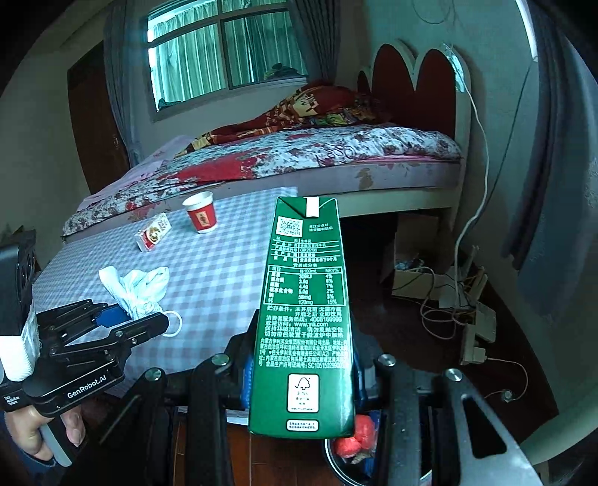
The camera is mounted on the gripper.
The spot at pixel <358, 141> and the green carton at <305, 318> sit about 762mm from each other.
Relative to the camera, the green carton at <305, 318> sits at a depth of 90mm.
The vector from the spot at pixel <412, 101> to the spot at pixel <327, 61> has a length of 1103mm.
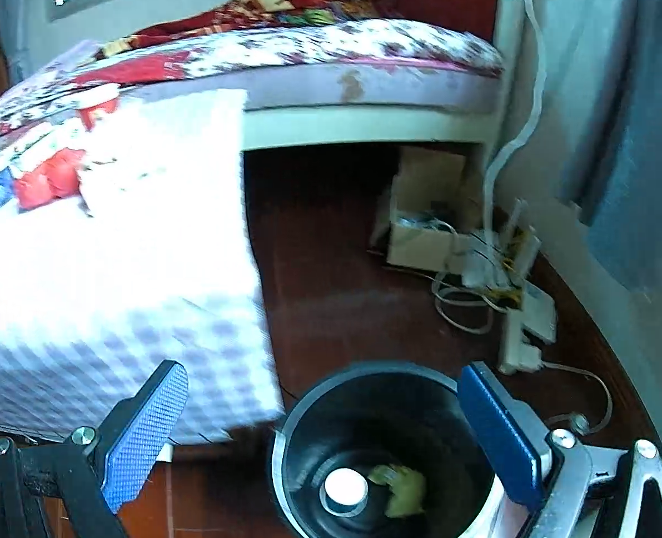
The white cup at <346, 487> and the yellow scrap at <404, 489> sit about 106mm from each other.
Relative to the camera, the yellow scrap at <404, 489> sits at a depth of 436mm.
The vector from the spot at pixel <541, 227> to the spot at pixel <578, 260> has a length of 152mm.
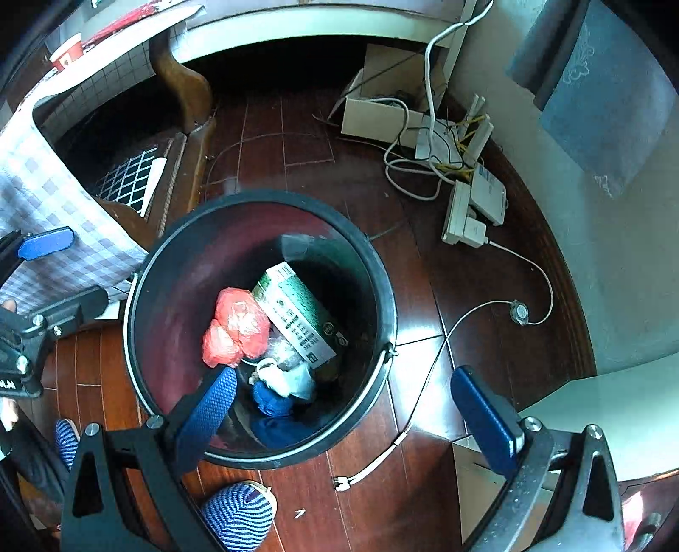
The spot at pixel <458, 193> and the red plastic bag at <236, 327> sit about 476mm from each other.
Relative to the camera, the green milk carton at <297, 314> sits at a depth of 300mm.
The vector from the power strip at <463, 212> to the crumpled light blue mask at <284, 376> has a length of 437mm.
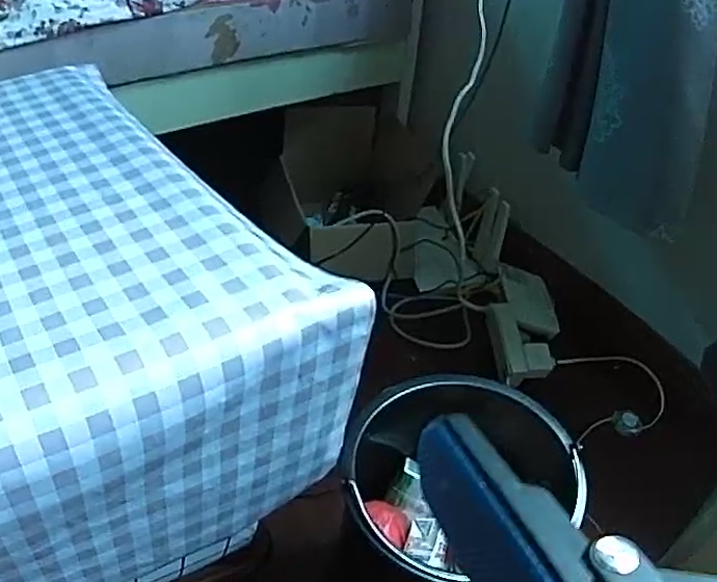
The spot at pixel <161, 123> and the spot at pixel <571, 406> sit about 792mm from each other.
Relative to the camera, the spot at pixel <161, 123> sits at a depth of 935mm.
The vector from the spot at pixel <469, 206> to the spot at pixel <207, 573> has a length of 898mm.
